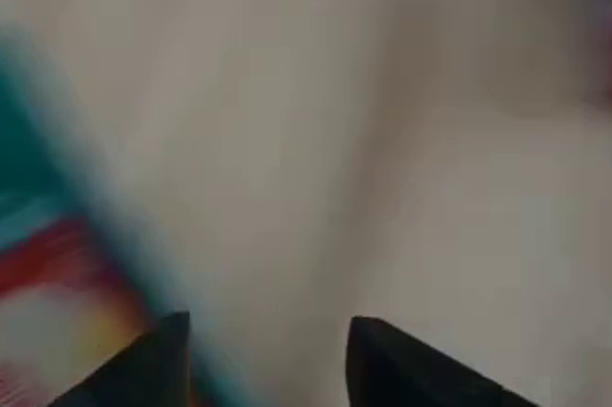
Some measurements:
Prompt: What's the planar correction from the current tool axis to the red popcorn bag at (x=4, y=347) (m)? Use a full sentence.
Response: The in-plane displacement from the gripper axis to the red popcorn bag at (x=4, y=347) amounts to 0.11 metres left and 0.08 metres down.

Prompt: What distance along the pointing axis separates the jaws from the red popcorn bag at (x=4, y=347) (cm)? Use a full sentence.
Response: Measured along the approach axis, the fingertips are short of the red popcorn bag at (x=4, y=347) by 14 centimetres.

